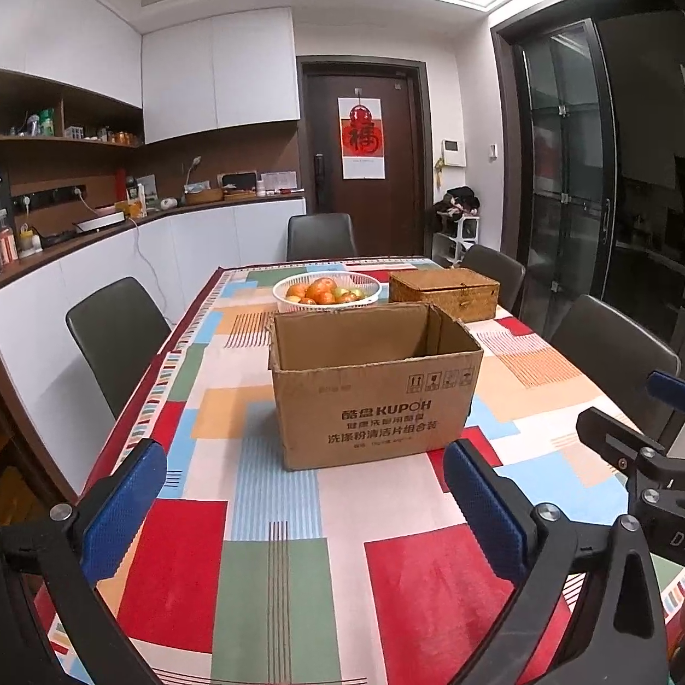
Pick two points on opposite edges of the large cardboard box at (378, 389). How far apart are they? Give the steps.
Real size: about 20.4 cm
Opposite edges: (371, 306), (385, 458)
Size in pixels = sqrt((385 - 371)^2 + (458 - 306)^2) = 153 px
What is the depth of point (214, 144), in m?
2.001
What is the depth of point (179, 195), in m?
2.157
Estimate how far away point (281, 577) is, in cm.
27.2
